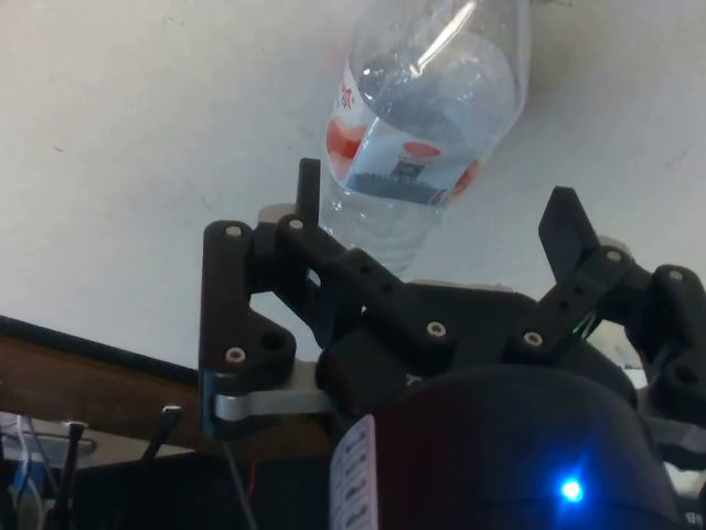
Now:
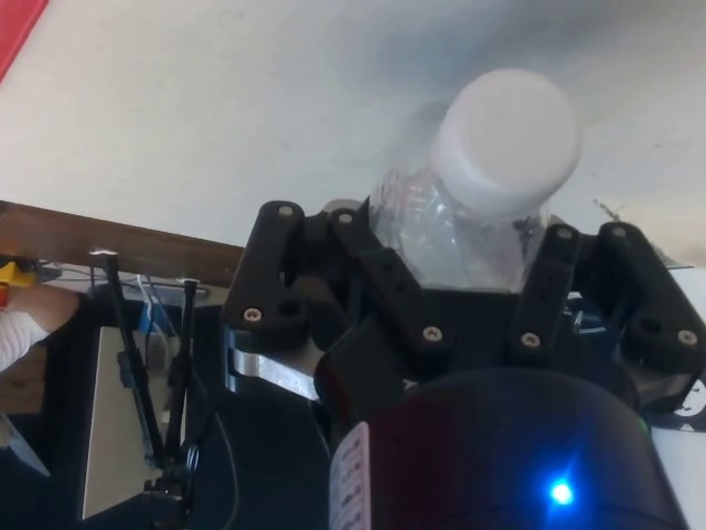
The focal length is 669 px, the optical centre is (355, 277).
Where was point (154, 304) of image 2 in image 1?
[33, 461]
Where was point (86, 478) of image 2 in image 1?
out of view
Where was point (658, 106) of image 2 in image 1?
[551, 161]
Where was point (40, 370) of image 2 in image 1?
out of view
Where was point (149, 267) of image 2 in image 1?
[32, 405]
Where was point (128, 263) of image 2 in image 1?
[10, 398]
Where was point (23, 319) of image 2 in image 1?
out of view
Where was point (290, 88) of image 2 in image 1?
[215, 124]
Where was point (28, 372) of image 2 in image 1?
out of view
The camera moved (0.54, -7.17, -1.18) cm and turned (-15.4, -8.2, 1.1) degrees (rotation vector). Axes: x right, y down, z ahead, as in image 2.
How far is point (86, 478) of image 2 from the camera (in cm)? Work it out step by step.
Same point in image 1: out of view, so can't triangulate
Estimated depth ≈ 129.5 cm
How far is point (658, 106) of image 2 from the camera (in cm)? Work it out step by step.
Same point in image 1: (551, 161)
Lens distortion: small
Corrected for the turn = (551, 161) rotated by (15.4, 8.2, -1.1) degrees = (681, -57)
Parallax in y = -57 − 106 = -163 px
Pixels from centre = -57 − 277 = -334 px
Depth = (focal length × move down − pixels from centre × move ahead) / parallax = (669 × (-7.17) − (-334) × (-1.18)) / (-163) = (-4796.73 − 394.12) / (-163) = -5190.85 / (-163) = 31.8 cm
